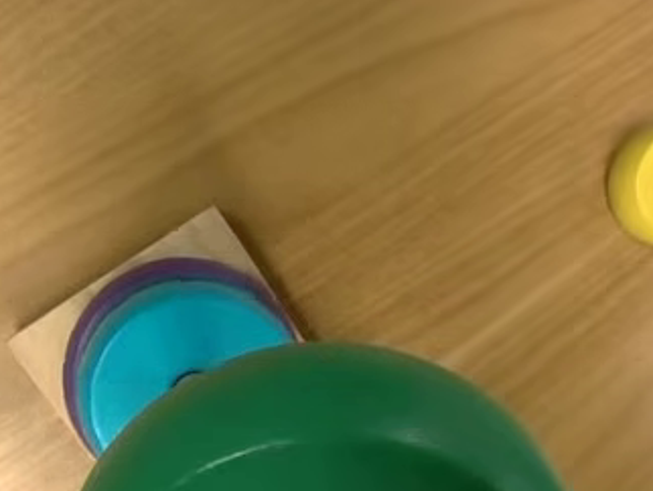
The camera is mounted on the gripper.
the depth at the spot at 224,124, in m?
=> approx. 0.297 meters
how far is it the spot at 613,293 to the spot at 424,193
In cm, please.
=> approx. 9.6 centimeters
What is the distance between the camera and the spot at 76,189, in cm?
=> approx. 28.2 centimeters
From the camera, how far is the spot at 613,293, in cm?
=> approx. 33.9 centimeters
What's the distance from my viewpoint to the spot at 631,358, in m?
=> approx. 0.341 meters
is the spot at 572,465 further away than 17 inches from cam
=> no
